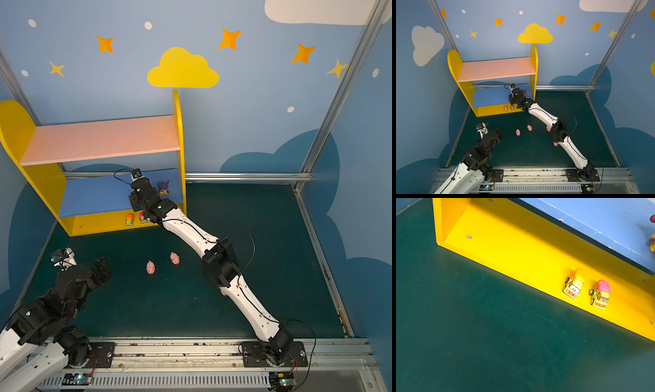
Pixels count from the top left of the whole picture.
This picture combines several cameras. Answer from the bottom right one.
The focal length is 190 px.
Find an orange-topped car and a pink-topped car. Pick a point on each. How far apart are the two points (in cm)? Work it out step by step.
Orange-topped car: at (574, 284), depth: about 34.9 cm
Pink-topped car: at (601, 295), depth: about 36.2 cm
Gap in the image plane: about 5.5 cm
Depth gap = 36.2 - 34.9 = 1.3 cm
Total distance = sqrt(gap in the image plane^2 + depth gap^2) = sqrt(5.5^2 + 1.3^2) = 5.7 cm
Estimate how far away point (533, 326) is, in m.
0.323
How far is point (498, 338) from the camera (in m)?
0.293
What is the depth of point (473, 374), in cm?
25.8
